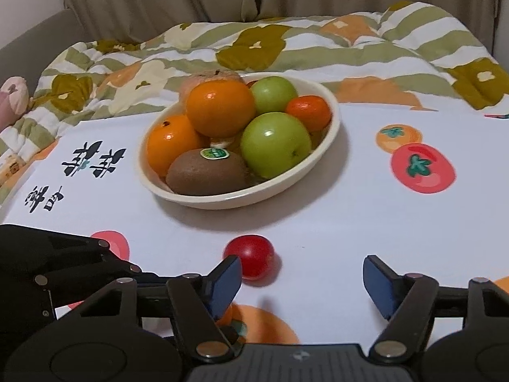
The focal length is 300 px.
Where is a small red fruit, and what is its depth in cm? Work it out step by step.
Location: (255, 254)
Edges: (235, 238), (268, 272)
Apparent span = sqrt((268 - 235)**2 + (272 - 238)**2) = 47 px
Actual span ~ 3.1 cm
Distance = focal length * actual span / apparent span = 300 * 3.1 / 47 = 19.8 cm
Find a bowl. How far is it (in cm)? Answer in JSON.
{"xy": [271, 187], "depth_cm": 21.1}
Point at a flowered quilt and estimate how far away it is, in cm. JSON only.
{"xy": [412, 55], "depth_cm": 69.4}
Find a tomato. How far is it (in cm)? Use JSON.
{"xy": [418, 165], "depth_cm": 25.4}
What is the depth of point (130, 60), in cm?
110.5
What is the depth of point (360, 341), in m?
0.162
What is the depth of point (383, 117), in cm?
30.6
